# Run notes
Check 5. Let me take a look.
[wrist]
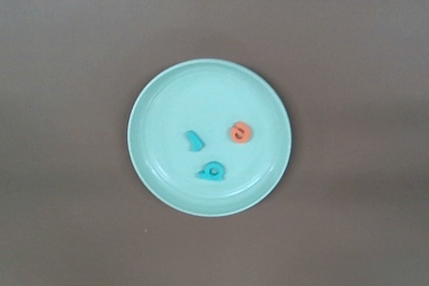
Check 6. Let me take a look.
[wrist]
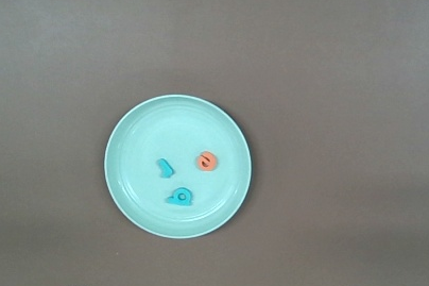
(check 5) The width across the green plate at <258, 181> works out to 7.8 inches.
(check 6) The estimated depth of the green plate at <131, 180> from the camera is 22.8 inches.
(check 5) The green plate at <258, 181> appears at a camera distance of 20.8 inches.
